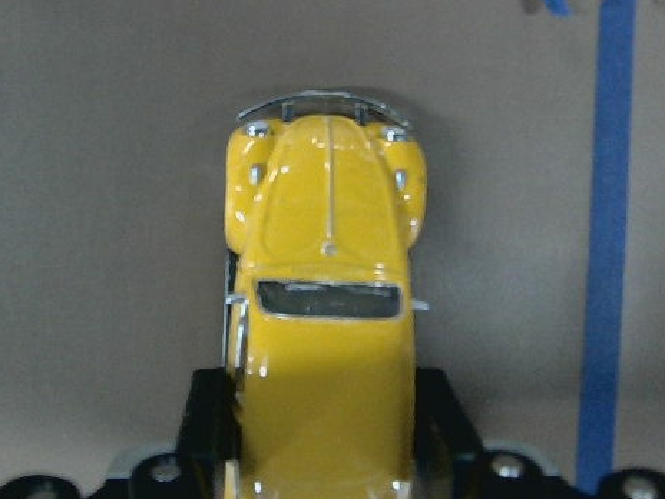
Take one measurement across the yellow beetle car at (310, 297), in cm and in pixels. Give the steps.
Real size ~ 4.0 cm
Edges: (227, 297), (412, 299)
Apparent size = sqrt((412 - 227)**2 + (299 - 297)**2) = 185 px
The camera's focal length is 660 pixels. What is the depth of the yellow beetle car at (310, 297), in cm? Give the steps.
Distance = focal length * real size / apparent size = 660 * 4.0 / 185 = 14.3 cm
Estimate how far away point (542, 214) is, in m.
0.18
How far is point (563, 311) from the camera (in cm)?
18.2
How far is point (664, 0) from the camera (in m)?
0.18
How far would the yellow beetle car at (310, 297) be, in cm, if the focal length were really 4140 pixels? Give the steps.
Distance = focal length * real size / apparent size = 4140 * 4.0 / 185 = 89.5 cm
